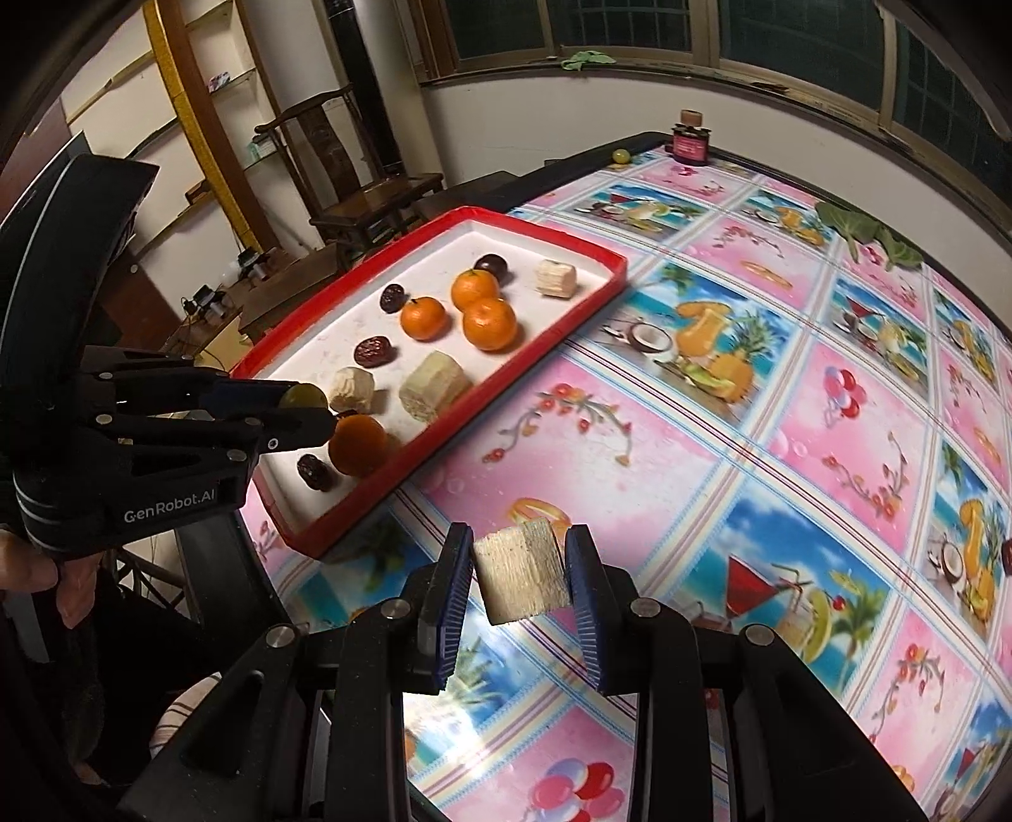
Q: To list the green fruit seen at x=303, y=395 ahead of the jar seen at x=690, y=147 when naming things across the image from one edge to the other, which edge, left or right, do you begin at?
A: left
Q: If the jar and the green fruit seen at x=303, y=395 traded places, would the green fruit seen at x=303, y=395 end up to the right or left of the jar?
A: right
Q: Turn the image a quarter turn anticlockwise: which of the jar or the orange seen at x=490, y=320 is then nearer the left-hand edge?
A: the jar
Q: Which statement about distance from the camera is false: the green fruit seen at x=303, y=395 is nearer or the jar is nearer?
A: the jar is nearer
